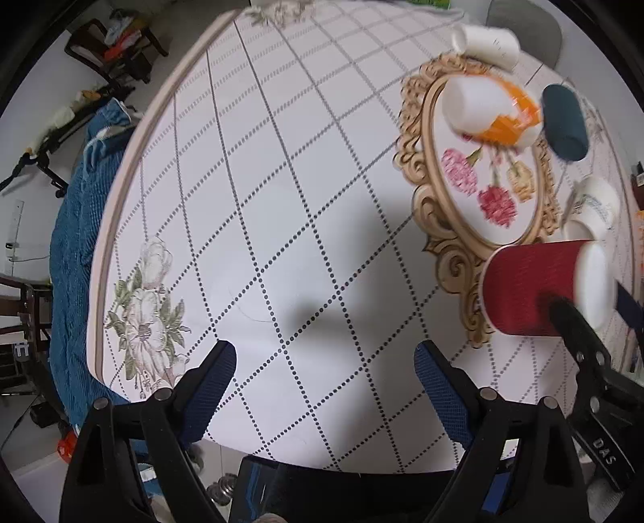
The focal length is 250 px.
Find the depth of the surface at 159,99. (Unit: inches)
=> Its depth is about 9.2 in.
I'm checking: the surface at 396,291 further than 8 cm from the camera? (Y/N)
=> Y.
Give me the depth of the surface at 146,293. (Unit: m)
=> It's roughly 0.212 m from the lens.
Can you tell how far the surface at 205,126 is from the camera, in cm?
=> Looks like 22.3 cm.
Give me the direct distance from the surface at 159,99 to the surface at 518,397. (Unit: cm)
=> They're about 60.1 cm apart.
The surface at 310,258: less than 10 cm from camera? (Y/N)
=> N.
